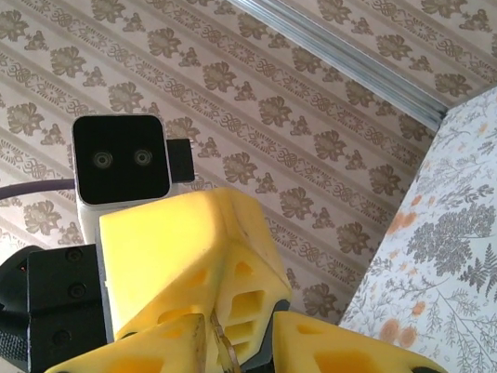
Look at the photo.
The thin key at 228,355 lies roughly 12 millimetres from the fingertips.
